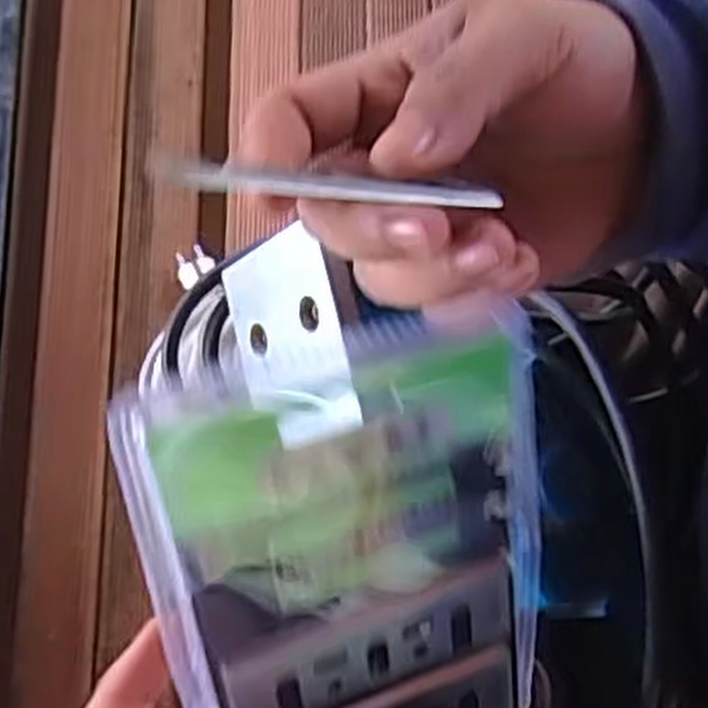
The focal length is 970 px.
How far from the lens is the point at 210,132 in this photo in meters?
1.095

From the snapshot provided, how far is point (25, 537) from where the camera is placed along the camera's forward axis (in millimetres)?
926

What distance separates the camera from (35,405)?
37.25 inches

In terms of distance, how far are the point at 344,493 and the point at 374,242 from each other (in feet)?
0.207

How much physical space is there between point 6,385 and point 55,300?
0.097 metres

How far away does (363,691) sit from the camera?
0.900 ft

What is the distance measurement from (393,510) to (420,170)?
0.283ft

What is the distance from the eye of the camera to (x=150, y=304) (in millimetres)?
1007

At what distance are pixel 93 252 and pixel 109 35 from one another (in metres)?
0.241

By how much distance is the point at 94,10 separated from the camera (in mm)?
1083

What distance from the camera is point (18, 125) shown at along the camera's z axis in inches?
40.42

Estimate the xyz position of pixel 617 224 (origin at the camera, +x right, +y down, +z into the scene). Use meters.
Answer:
(0.082, -0.040, 0.294)

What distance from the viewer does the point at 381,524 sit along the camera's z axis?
0.250 m

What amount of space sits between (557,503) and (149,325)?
74.2 cm

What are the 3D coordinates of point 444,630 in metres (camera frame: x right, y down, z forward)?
(0.026, 0.079, 0.275)

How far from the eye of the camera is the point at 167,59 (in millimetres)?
1074

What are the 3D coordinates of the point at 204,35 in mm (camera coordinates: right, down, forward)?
(-156, -344, 1101)

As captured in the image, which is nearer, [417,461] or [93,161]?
[417,461]

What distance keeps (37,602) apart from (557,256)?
75.7 centimetres
